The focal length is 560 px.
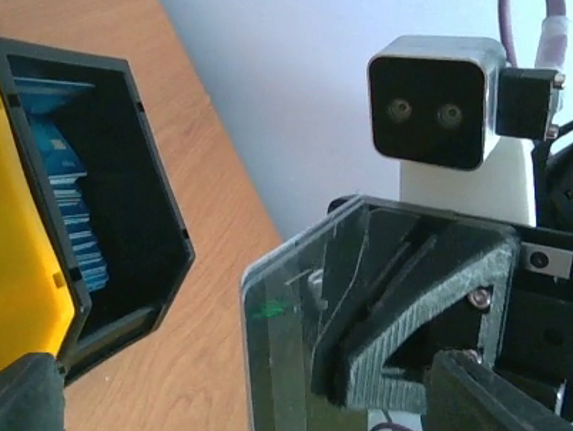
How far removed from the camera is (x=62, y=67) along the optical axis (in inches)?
12.03

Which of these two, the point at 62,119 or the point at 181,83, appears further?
the point at 181,83

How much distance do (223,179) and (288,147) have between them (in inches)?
5.12

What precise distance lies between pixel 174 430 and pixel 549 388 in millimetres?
297

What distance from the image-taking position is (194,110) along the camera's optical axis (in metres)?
0.607

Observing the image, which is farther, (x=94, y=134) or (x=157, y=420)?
(x=157, y=420)

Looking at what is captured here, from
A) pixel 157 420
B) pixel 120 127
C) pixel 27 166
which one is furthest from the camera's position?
pixel 157 420

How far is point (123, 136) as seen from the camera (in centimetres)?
36.0

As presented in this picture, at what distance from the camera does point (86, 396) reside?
0.348 m

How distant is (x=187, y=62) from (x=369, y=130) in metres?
0.235

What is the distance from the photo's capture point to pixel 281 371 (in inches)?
5.07

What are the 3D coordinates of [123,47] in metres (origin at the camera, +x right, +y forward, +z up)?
(-0.155, 0.510, 0.159)

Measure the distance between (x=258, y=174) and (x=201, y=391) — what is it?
34.4cm

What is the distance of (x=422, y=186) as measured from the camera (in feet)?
0.740

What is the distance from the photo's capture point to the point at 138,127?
35.6 centimetres

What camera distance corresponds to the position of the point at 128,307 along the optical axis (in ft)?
1.165

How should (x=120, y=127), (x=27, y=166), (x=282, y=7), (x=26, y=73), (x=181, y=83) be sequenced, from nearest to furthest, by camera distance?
(x=27, y=166)
(x=26, y=73)
(x=120, y=127)
(x=181, y=83)
(x=282, y=7)

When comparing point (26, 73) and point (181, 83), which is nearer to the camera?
point (26, 73)

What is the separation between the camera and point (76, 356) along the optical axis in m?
0.295

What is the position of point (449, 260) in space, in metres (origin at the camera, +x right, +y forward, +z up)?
(0.050, 0.180, -0.014)

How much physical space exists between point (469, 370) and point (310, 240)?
0.050m

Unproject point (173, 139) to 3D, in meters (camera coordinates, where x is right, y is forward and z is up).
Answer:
(-0.113, 0.545, 0.076)

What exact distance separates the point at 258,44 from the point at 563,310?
539 mm
